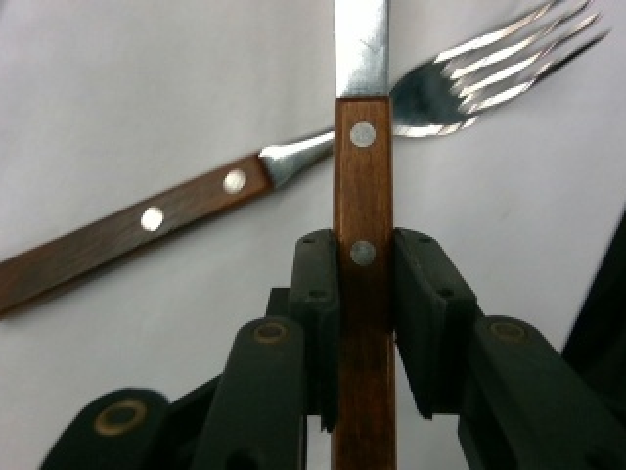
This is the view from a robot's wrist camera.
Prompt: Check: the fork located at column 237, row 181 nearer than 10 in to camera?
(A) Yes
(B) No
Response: A

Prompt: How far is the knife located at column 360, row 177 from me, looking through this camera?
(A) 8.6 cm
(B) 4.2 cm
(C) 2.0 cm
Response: A

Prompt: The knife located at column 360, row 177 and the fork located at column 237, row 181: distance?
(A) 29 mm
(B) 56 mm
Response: B

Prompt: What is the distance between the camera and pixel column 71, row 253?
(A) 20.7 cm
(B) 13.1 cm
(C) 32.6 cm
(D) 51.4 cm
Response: B

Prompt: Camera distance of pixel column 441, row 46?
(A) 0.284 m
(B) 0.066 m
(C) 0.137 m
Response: C

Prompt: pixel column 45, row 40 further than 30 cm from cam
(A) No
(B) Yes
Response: A

